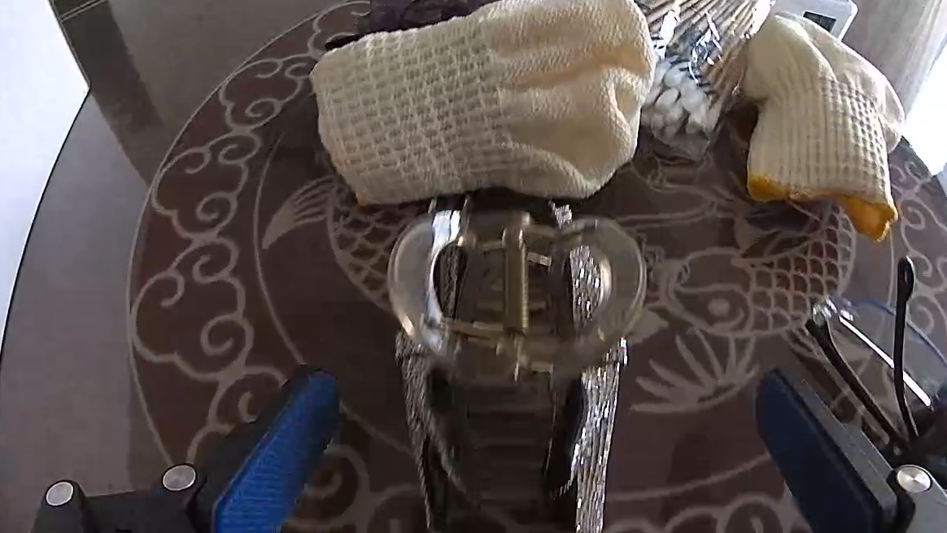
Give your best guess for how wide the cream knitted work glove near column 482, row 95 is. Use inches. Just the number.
2.1

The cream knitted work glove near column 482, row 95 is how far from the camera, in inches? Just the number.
5.2

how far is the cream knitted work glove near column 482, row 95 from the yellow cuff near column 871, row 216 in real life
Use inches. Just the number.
5.4

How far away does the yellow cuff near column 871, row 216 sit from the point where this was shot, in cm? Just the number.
14.9

